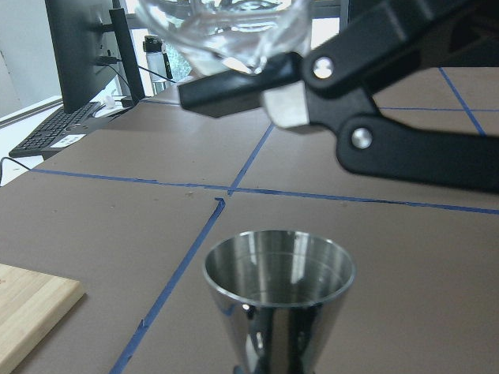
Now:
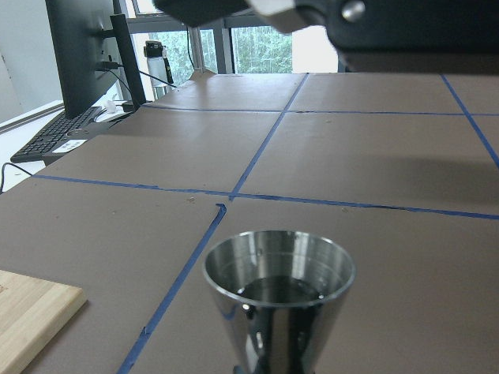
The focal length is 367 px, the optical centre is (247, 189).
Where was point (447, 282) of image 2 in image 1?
[446, 276]
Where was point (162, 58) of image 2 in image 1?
[161, 54]
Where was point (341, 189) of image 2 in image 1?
[340, 184]
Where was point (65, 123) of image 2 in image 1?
[64, 118]
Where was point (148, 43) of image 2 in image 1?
[147, 37]
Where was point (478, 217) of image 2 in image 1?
[477, 212]
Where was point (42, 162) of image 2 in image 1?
[40, 156]
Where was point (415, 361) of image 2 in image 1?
[414, 354]
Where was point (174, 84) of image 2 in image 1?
[173, 80]
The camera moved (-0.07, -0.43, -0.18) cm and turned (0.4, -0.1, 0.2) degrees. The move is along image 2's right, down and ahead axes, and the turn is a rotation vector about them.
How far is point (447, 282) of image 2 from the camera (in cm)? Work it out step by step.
Same point in image 1: (446, 276)
Lens distortion: small
Without the rotation = (446, 276) rotated by (-0.4, 0.1, -0.2) degrees = (447, 278)
Shift in y = 278 − 282 = -4 px, too small to triangulate
Depth ≈ 37.7 cm
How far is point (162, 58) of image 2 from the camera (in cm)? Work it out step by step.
Same point in image 1: (161, 54)
Lens distortion: small
Without the rotation = (161, 54) rotated by (-0.4, 0.1, -0.2) degrees = (161, 57)
Shift in x = 161 − 162 = -1 px, too small to triangulate
Depth ≈ 121.7 cm
